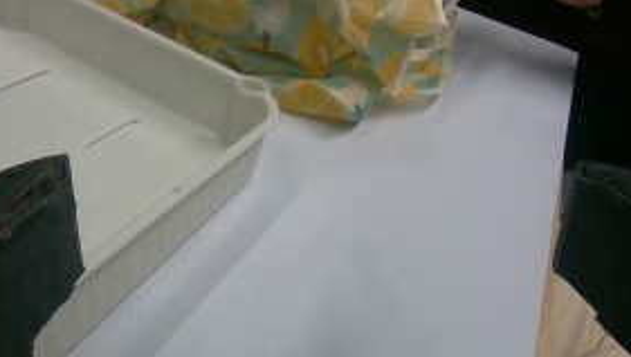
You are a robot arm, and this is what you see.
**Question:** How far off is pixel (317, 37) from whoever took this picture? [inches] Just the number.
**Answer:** 11.0

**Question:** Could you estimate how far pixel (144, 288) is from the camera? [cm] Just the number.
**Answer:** 17.3

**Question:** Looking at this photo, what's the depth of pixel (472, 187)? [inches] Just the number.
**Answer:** 11.1

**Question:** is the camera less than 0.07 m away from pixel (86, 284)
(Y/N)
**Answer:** N

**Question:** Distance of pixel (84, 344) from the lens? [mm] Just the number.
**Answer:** 152

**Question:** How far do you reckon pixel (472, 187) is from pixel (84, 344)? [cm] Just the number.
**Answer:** 21.2

